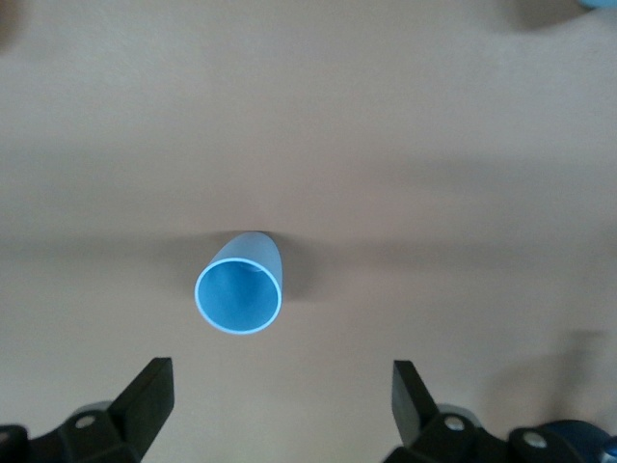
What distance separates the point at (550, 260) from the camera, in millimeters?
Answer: approx. 432 millimeters
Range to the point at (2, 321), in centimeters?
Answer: approx. 46.9 centimeters
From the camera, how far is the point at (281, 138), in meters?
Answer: approx. 0.387 meters
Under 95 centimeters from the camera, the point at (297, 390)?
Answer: yes
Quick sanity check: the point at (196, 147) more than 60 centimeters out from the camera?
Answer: no
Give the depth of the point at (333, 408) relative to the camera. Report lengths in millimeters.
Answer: approx. 513 millimeters
